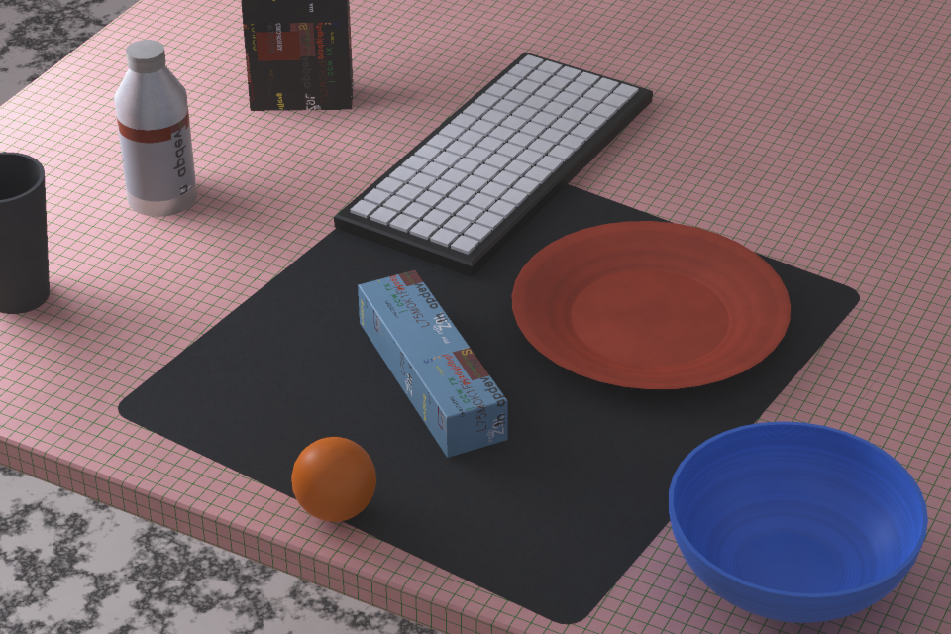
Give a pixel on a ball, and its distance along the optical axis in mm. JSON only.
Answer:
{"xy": [334, 478], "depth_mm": 1384}

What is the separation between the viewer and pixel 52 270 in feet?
5.410

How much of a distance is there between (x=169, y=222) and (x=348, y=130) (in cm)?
19.4

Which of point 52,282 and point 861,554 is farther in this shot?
point 52,282

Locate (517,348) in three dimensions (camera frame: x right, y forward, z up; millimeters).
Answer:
(31, 1568, -23)

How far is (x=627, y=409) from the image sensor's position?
4.960ft

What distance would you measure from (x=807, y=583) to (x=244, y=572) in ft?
3.928

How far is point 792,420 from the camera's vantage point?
1.502 m

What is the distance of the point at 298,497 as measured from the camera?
1.399 metres

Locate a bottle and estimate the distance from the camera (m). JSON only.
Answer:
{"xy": [155, 134], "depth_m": 1.659}

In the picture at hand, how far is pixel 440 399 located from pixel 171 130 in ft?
1.178

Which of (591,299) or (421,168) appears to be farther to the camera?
(421,168)

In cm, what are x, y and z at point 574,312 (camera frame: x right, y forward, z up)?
(7.5, 159.6, 0.3)

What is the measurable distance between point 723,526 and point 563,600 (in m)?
0.123

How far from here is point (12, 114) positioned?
72.10 inches

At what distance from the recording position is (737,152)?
70.02 inches

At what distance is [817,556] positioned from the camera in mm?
1387

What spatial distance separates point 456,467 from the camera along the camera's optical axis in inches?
57.62
